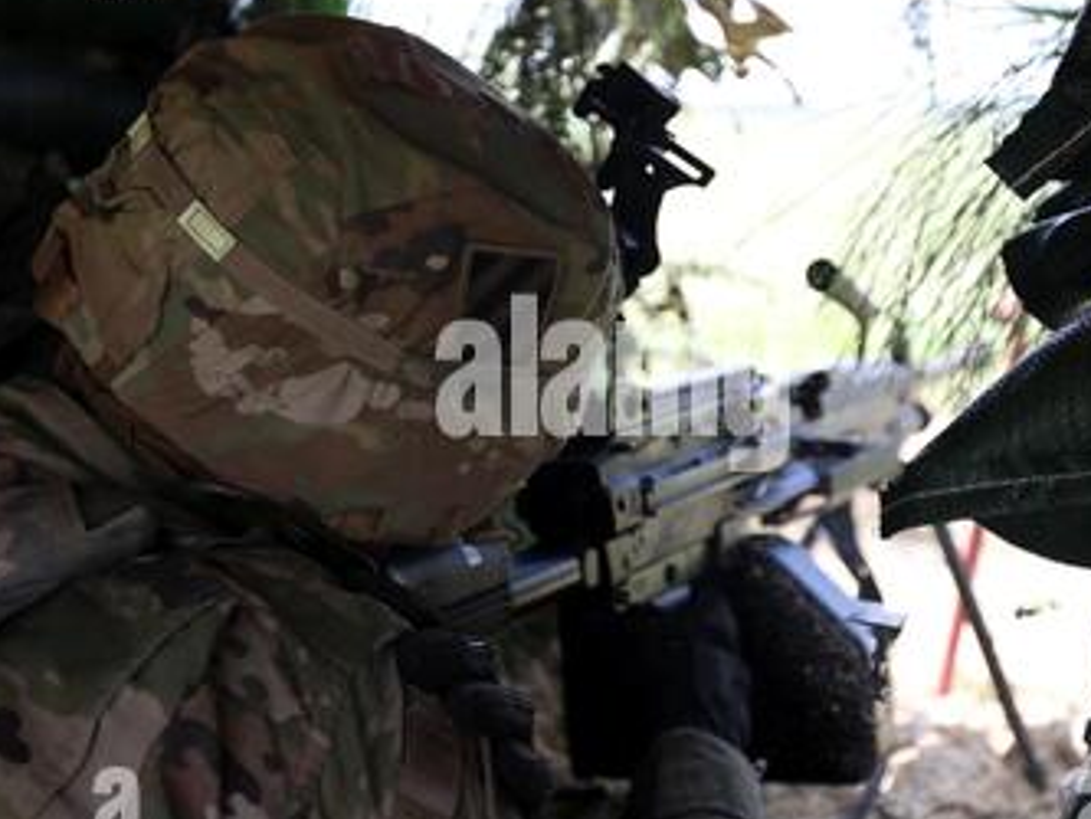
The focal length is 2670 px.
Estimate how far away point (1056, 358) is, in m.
1.235
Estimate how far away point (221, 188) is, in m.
1.257
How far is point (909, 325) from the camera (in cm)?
150.7
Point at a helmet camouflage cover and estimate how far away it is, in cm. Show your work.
Location: (325, 266)
Edges: (50, 234), (614, 299)
Size in the image = √((614 - 50)² + (299 - 234)²) = 568 px
Physical size ≈ 27.0 cm
Depth = focal length × physical size / size in the image = 2670 × 27.0 / 568 = 126.9 cm
